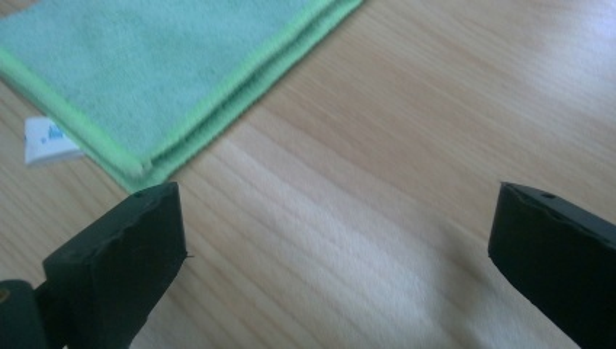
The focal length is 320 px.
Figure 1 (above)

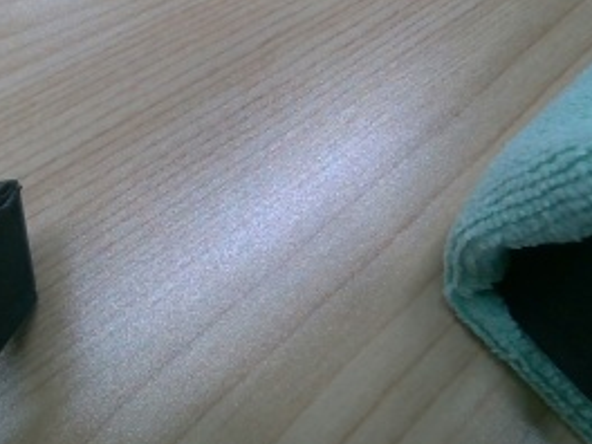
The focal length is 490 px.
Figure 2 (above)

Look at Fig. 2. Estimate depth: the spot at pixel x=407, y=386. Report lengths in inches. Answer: 3.8 inches
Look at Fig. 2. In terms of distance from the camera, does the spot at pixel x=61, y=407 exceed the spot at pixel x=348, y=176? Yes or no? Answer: no
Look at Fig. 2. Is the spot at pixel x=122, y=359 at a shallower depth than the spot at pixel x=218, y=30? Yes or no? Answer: yes
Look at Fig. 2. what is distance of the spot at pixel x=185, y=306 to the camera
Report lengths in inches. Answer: 3.7 inches
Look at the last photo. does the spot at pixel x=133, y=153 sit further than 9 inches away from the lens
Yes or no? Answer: no
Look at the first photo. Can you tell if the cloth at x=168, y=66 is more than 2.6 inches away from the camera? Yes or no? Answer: yes
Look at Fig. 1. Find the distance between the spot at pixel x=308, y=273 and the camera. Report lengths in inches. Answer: 4.1 inches
